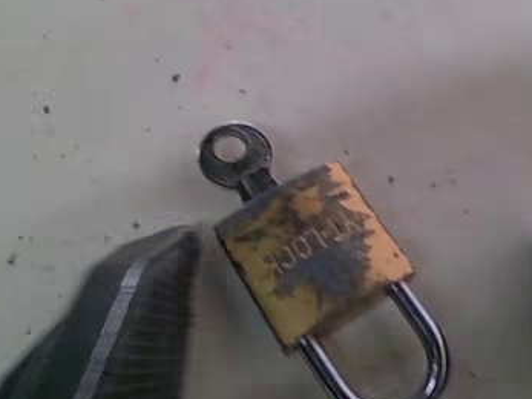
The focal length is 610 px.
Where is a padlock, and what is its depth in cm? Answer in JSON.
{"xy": [316, 258], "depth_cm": 9.5}
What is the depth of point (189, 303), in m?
0.099
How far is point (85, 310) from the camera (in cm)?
7.1
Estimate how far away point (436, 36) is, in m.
0.122
